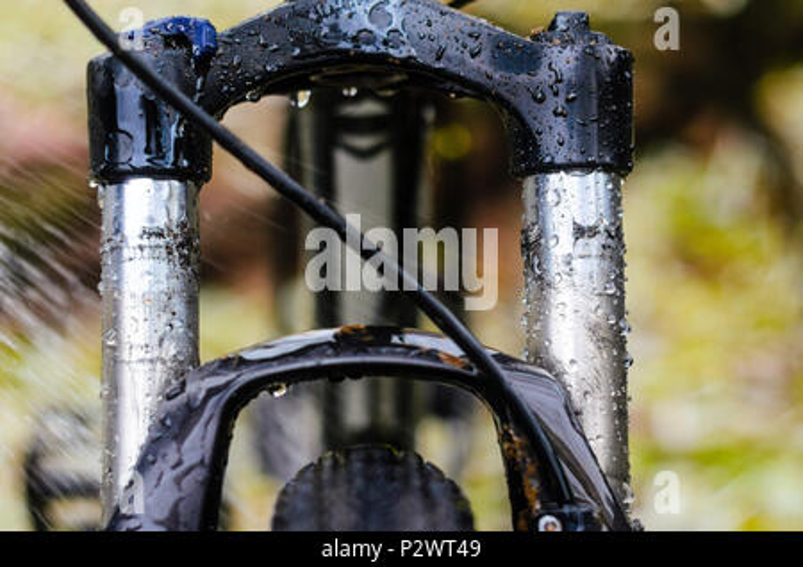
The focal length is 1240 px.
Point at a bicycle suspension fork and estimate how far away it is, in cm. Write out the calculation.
Location: (141, 255)
Edges: (134, 505), (163, 52)
Apparent size = √((163 − 134)² + (505 − 52)²) = 454 px
True size ≈ 14.7 cm
Distance = focal length × true size / apparent size = 1240 × 14.7 / 454 = 40.1 cm
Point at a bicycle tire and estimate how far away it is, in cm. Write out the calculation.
Location: (372, 494)
Edges: (281, 494), (464, 496)
Apparent size = √((464 − 281)² + (496 − 494)²) = 183 px
True size ≈ 5.1 cm
Distance = focal length × true size / apparent size = 1240 × 5.1 / 183 = 34.6 cm
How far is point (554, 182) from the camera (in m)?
0.407
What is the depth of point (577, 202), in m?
0.406
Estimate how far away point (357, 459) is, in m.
0.348
